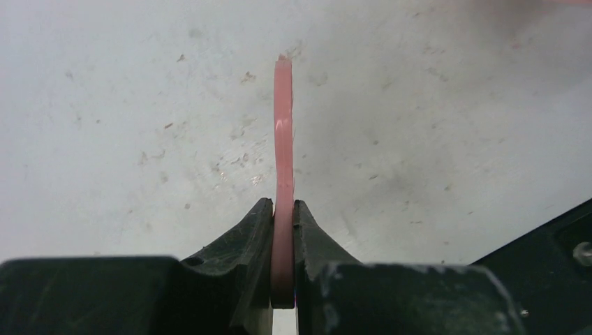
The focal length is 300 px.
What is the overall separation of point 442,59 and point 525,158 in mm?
165

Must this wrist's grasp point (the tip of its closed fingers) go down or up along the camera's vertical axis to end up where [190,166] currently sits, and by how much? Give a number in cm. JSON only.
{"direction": "up", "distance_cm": 2.3}

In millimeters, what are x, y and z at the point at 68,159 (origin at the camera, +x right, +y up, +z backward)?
(-305, 16, -404)

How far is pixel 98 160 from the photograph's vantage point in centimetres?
40.3

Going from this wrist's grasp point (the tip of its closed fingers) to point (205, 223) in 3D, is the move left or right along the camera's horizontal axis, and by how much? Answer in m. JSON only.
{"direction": "left", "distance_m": 0.111}

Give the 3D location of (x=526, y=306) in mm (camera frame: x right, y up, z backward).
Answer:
(292, -169, -374)

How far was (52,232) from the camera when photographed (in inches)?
15.76

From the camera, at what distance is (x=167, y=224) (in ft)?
1.301

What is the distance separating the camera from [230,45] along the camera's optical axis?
40.3cm

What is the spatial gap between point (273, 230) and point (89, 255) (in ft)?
1.313

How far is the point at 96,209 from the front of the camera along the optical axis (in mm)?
400

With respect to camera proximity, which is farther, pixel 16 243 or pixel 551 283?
pixel 16 243

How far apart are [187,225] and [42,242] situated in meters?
0.199

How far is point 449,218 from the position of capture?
38.5 cm

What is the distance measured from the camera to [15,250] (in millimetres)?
401

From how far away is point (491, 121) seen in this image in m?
0.388

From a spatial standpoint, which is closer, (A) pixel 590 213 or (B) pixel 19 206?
(A) pixel 590 213

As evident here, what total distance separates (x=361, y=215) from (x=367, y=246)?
40 mm

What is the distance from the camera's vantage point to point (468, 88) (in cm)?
39.1

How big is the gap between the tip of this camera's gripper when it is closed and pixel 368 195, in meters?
0.261

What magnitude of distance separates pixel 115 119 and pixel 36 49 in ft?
0.493

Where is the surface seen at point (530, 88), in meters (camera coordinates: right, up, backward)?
(0.307, 0.108, -0.388)

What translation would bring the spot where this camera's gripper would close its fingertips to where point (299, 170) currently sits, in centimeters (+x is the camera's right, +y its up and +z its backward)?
(1.1, 1.8, -24.4)
